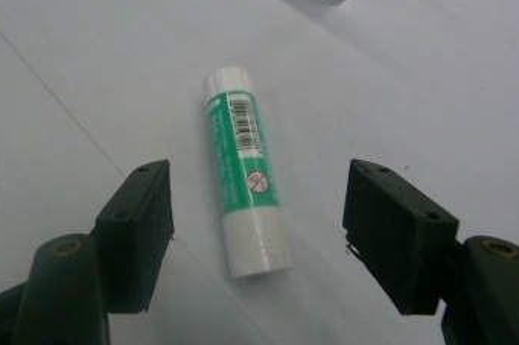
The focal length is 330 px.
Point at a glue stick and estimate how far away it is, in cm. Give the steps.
Pixel: (257, 245)
Edge pixels: (218, 175), (269, 166)
Size in pixels = √((269 - 218)² + (175 - 166)²) = 52 px
Physical size ≈ 2.2 cm
Distance from the camera = focal length · physical size / size in pixels = 330 · 2.2 / 52 = 14.0 cm
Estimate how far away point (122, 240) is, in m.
0.07
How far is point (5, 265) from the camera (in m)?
0.15
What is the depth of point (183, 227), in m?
0.16
